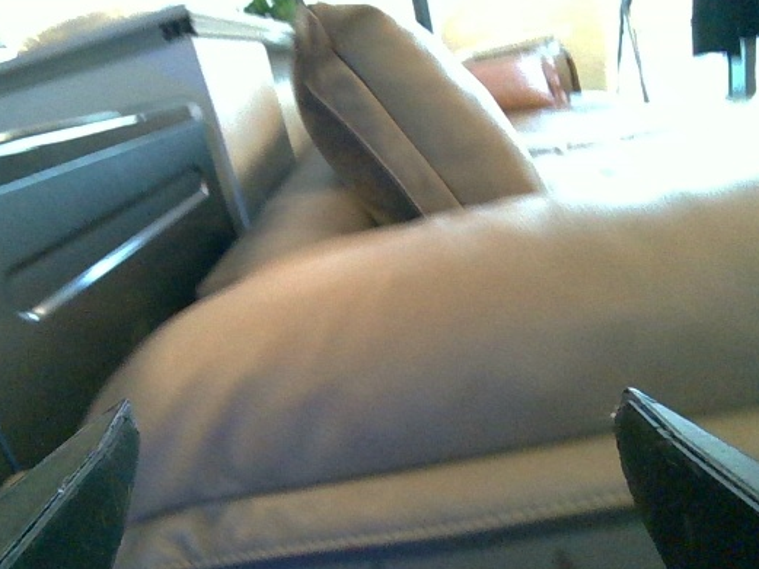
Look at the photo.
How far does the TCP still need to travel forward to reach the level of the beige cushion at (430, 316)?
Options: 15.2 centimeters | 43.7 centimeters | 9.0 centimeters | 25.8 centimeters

15.2 centimeters

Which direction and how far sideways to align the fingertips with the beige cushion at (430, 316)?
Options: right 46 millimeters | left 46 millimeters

right 46 millimeters

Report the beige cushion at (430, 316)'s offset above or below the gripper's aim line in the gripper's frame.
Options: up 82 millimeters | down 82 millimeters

down 82 millimeters

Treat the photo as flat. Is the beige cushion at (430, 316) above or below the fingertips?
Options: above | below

above

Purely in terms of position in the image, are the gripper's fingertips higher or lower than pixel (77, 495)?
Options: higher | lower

higher

